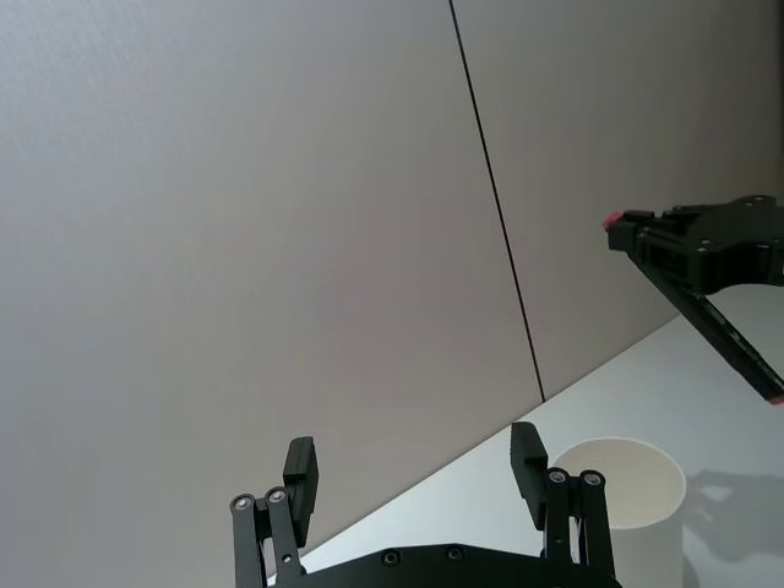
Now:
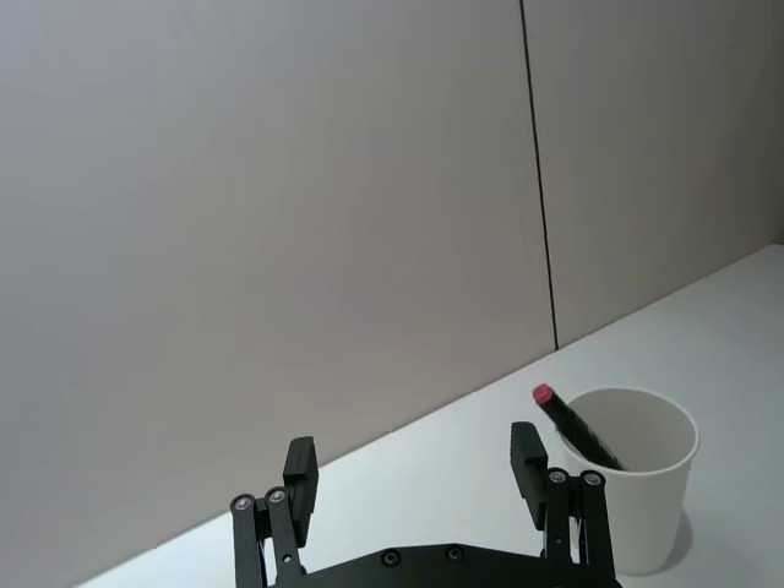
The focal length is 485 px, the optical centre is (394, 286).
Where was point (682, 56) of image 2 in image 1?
[625, 121]
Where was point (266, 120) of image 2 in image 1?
[244, 207]
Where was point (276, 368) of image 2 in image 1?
[264, 447]
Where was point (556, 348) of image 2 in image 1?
[543, 400]
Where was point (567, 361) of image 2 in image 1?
[556, 413]
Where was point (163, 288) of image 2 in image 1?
[148, 376]
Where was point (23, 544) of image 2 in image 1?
out of view
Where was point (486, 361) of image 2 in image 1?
[475, 422]
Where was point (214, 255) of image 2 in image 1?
[198, 339]
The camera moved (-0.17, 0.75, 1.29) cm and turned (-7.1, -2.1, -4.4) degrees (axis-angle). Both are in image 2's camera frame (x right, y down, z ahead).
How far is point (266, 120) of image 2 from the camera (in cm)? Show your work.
In image 1: (244, 207)
Lens distortion: small
Without the rotation = (244, 207) rotated by (7.1, 2.1, 4.4) degrees = (268, 134)
Shift in y = 134 - 120 = 14 px
Pixels from centre = 134 - 286 = -152 px
Depth = (focal length * move down - pixels from centre * move ahead) / shift = (485 * 0.75 - (-152) * 1.29) / 14 = (363.75 - (-196.08)) / 14 = 559.83 / 14 = 40.0 cm
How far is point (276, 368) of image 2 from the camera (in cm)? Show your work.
In image 1: (264, 447)
Lens distortion: small
Without the rotation = (264, 447) rotated by (7.1, 2.1, 4.4) degrees = (277, 372)
Shift in y = 372 - 368 = 4 px, too small to triangulate
Estimated depth: about 46.5 cm
